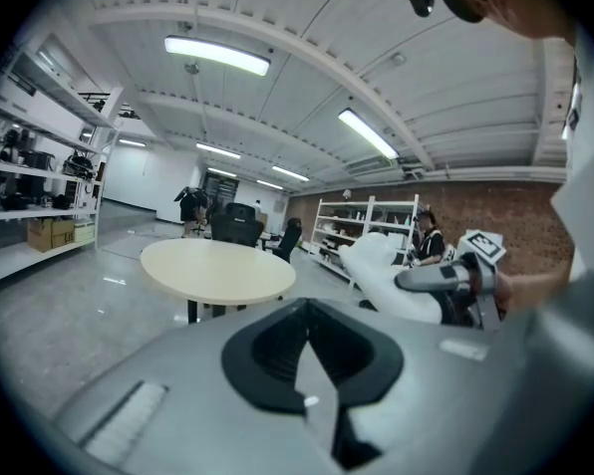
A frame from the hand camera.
Q1. Now find how far the point at (x=386, y=204) is from the point at (x=427, y=151). Give it in meters. Roughly is fine.
A1. 1.1 m

Q2. What margin of depth does the point at (x=386, y=204) have over the point at (x=400, y=110), in meters? Roughly is fine.
A2. 1.1 m

Q3. depth of the point at (x=241, y=170)
Give it in meters. Roughly is fine.
A3. 4.3 m

Q4. Say the depth of the point at (x=273, y=162). Give it in meters. Roughly is fine.
A4. 4.0 m

